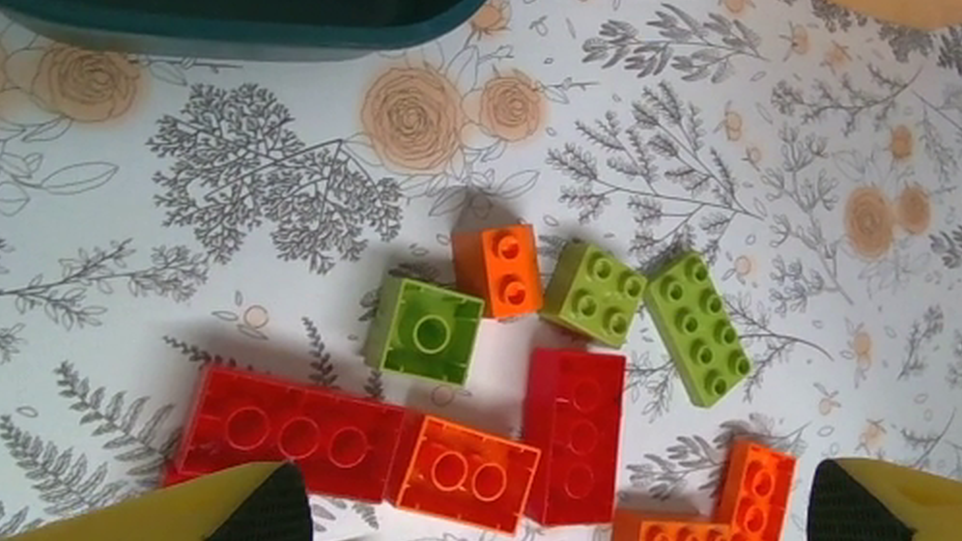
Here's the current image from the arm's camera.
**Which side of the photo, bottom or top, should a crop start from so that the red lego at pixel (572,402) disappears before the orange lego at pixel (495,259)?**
Bottom.

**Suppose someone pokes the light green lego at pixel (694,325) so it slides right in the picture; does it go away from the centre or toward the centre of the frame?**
Away from the centre.

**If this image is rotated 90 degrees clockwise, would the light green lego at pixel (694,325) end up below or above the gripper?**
Below.

